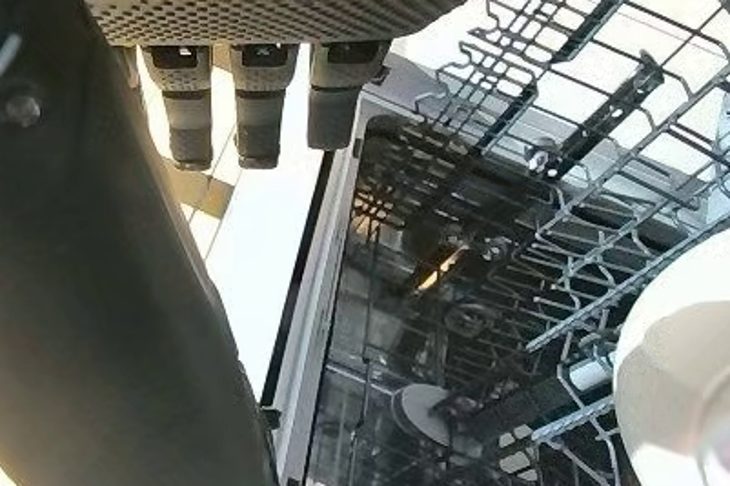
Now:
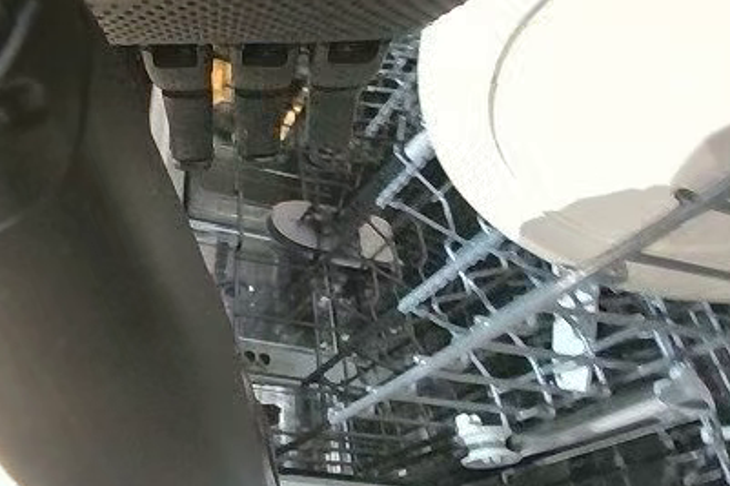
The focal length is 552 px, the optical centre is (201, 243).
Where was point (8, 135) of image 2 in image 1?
on the gripper
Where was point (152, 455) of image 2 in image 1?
on the gripper
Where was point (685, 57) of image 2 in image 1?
out of view
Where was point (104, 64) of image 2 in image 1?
on the gripper
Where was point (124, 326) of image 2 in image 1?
on the gripper
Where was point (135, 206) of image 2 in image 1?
on the gripper
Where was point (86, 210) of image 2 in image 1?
on the gripper
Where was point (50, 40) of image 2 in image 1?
on the gripper
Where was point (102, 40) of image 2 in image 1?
on the gripper
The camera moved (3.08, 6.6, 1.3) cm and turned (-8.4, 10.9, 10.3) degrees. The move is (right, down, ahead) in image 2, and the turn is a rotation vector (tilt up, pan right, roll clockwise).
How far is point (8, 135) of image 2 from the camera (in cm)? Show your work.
Match in image 1: it moves with the camera, so can't triangulate
Estimated depth ≈ 5.0 cm
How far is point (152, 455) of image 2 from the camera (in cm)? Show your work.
Match in image 1: it moves with the camera, so can't triangulate
Estimated depth ≈ 6.9 cm
